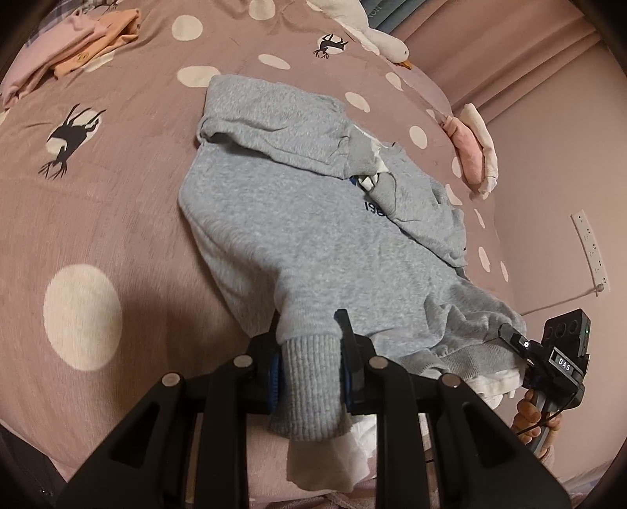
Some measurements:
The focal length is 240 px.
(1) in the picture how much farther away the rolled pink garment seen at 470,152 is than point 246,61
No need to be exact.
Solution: 10 inches.
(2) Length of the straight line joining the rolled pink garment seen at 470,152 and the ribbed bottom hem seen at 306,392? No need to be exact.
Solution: 30 inches.
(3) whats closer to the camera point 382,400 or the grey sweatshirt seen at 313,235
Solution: Point 382,400.
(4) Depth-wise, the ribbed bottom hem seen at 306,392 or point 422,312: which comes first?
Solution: The ribbed bottom hem seen at 306,392.
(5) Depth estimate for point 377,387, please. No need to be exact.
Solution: 3 inches.
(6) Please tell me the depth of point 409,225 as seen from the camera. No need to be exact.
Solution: 12 inches.
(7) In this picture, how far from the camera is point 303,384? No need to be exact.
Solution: 3 inches.
